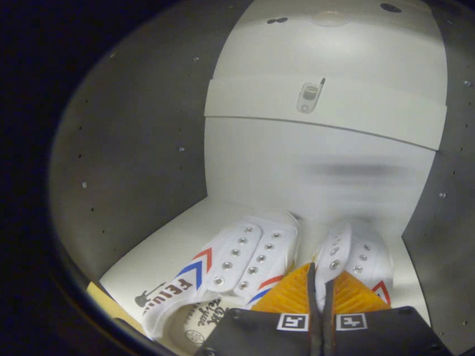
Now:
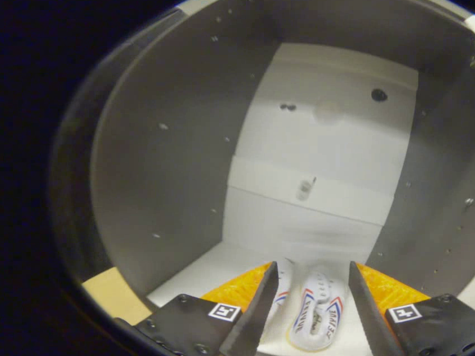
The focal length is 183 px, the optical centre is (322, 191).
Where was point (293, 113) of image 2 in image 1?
[284, 24]
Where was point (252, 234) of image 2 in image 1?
[241, 180]
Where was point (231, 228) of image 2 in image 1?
[214, 176]
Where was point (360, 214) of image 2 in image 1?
[400, 132]
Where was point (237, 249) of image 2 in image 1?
[225, 206]
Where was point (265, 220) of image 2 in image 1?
[256, 155]
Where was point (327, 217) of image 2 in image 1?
[350, 139]
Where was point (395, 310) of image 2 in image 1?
on the gripper
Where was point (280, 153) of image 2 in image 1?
[270, 61]
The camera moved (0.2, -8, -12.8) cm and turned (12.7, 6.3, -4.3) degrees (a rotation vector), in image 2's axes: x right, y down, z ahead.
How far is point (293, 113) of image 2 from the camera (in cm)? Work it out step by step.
Same point in image 1: (284, 24)
Lens distortion: too large to triangulate
Estimated depth ~ 33.0 cm
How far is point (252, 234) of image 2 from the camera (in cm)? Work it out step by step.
Same point in image 1: (241, 180)
Lens distortion: too large to triangulate
Estimated depth ~ 37.3 cm
